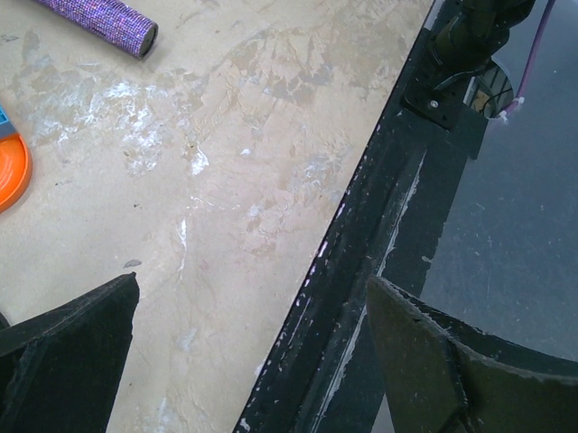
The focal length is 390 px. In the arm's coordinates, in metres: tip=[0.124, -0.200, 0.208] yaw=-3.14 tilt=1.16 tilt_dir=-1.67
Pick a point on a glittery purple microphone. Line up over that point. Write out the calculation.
Glittery purple microphone: pixel (97, 22)
Spot straight below the gripper: (205, 315)
Gap right in the picture ≈ -0.114 m
Gap up in the picture ≈ 0.254 m
Picture right, in the arm's axes = (cos(yaw), sin(yaw)) = (cos(-3.14), sin(-3.14)) = (-1.000, -0.002)
Picture up, in the arm's axes = (-sin(yaw), cos(yaw)) = (0.002, -1.000)
Move = gap right * picture right + gap up * picture up = -0.114 * (-1.000, -0.002) + 0.254 * (0.002, -1.000) = (0.115, -0.254) m
New position = tip + move = (0.124, -0.200) + (0.115, -0.254) = (0.239, -0.454) m
Length of the move = sqrt(0.115^2 + (-0.254)^2) = 0.279 m
Already lined up (within 0.02 m)? 0.279 >= 0.02, so no
